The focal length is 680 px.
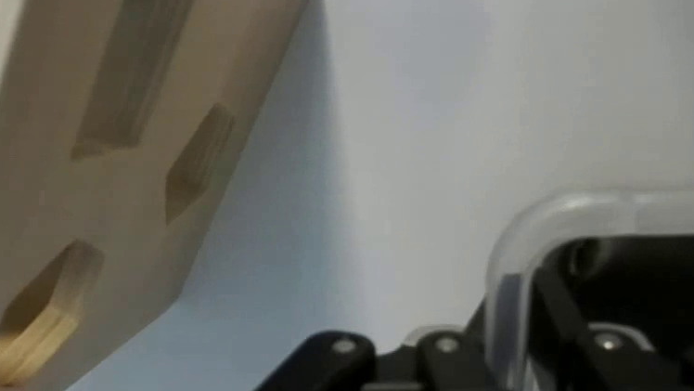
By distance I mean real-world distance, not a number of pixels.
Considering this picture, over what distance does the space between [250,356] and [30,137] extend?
0.167 m

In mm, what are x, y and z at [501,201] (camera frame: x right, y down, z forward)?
(55, 2, 239)

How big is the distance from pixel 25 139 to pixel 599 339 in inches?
4.33

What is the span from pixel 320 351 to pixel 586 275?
3.78 inches

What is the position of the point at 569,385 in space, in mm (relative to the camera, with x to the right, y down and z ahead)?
(43, 37, 127)

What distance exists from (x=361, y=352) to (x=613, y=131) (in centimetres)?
14.7

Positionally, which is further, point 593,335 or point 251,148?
point 251,148

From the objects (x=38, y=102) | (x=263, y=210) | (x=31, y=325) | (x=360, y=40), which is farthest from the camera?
(x=263, y=210)

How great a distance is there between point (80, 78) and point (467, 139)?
0.460 feet

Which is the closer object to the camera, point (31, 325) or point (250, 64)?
point (31, 325)

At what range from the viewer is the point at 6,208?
0.130 meters

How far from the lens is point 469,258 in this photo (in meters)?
0.246

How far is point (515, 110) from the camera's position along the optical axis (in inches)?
9.14

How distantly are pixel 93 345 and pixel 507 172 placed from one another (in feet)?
0.478

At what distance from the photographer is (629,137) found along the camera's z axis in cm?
22.6

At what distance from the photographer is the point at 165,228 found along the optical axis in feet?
0.716

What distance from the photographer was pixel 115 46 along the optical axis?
141mm

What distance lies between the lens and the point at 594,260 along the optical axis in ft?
0.608

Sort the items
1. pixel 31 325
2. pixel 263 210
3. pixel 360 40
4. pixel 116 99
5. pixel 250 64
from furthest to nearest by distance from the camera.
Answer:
1. pixel 263 210
2. pixel 360 40
3. pixel 250 64
4. pixel 31 325
5. pixel 116 99

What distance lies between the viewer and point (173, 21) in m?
0.156

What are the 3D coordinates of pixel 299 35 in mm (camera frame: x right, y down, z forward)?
(-16, -56, 244)

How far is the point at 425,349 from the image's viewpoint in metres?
0.122

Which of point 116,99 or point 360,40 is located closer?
point 116,99
